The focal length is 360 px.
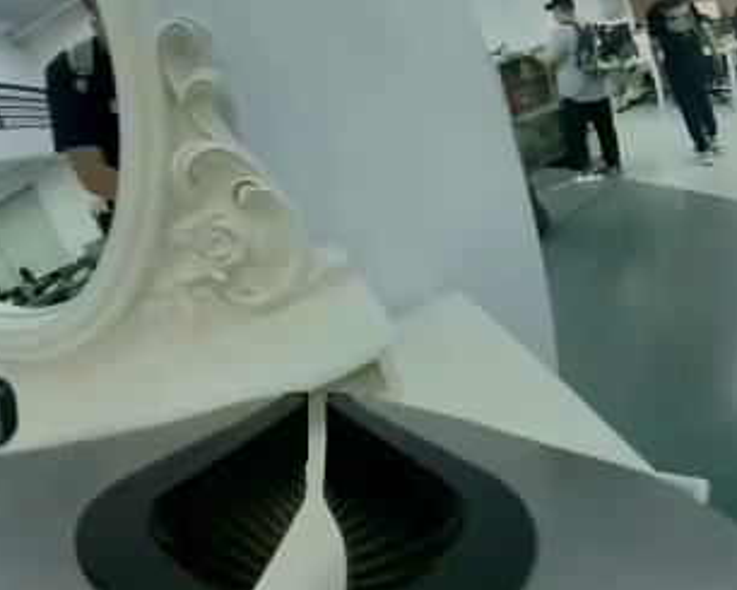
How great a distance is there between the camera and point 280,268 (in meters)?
0.387

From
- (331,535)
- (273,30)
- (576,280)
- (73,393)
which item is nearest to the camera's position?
(331,535)

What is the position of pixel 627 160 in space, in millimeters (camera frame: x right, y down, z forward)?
(2194, -1015, 2615)

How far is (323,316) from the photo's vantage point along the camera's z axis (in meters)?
0.377

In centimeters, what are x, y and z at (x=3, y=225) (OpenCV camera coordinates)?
(-419.1, -59.5, 297.1)

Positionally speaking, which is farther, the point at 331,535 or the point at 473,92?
the point at 473,92

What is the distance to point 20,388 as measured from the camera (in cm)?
38.4

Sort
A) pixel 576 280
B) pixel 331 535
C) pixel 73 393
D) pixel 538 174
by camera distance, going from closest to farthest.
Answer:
pixel 331 535
pixel 73 393
pixel 576 280
pixel 538 174

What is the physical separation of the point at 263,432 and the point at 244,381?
0.246 meters

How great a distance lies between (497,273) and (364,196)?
23.4 cm

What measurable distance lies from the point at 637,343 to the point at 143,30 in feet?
5.380

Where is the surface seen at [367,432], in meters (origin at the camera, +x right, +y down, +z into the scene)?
(0.000, 0.035, 0.094)

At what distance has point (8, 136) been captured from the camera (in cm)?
287.0

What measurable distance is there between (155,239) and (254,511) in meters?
0.335

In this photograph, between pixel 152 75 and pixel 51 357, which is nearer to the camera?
pixel 152 75

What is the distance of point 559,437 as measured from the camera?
0.275 meters

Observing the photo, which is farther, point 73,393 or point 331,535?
point 73,393

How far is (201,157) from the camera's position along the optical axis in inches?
12.54

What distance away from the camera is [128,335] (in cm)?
38.6

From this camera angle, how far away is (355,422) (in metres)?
0.098

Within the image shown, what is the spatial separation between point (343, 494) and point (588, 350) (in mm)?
1484

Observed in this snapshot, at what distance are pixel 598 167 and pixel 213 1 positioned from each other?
3.297 metres

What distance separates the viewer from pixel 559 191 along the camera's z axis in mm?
2522
